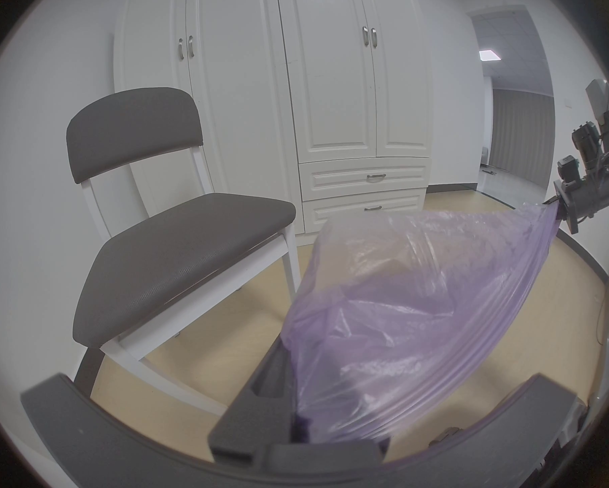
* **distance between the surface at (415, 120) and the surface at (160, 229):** 116.5cm
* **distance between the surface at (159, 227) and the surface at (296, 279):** 32.5cm
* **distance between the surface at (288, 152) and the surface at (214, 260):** 66.6cm
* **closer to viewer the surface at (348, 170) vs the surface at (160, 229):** The surface at (160, 229)
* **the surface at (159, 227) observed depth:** 29.4cm
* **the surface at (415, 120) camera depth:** 70.9cm
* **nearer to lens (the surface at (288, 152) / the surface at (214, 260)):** The surface at (214, 260)
